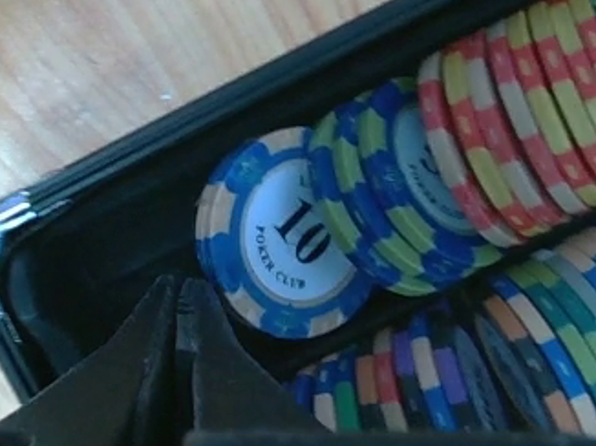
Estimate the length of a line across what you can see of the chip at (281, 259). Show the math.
Physical span ≈ 3.8 cm
Endpoints: (237, 153), (313, 335)
Span in the image = √((313 - 237)² + (335 - 153)²) = 197 px
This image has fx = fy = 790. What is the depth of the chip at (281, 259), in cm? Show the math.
Distance = focal length · physical span / span in the image = 790 · 3.8 / 197 = 15.2 cm
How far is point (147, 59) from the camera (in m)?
0.172
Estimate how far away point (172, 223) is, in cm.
15.9
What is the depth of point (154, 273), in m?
0.165
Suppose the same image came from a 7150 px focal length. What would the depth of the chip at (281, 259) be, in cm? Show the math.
Distance = focal length · physical span / span in the image = 7150 · 3.8 / 197 = 137.9 cm
